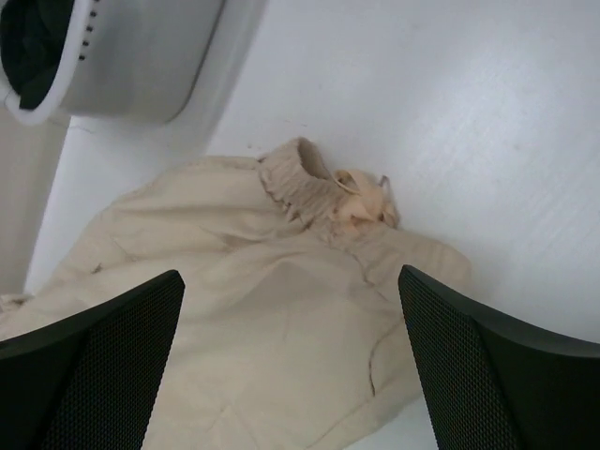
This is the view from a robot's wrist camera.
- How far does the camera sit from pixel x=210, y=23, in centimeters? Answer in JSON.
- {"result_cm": 38.5}
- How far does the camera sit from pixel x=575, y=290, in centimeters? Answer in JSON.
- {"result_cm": 24.0}
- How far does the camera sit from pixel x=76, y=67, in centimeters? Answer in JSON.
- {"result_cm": 29.5}
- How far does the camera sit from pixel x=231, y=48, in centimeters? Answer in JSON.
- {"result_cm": 38.7}
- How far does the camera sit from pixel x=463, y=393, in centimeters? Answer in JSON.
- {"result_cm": 9.4}
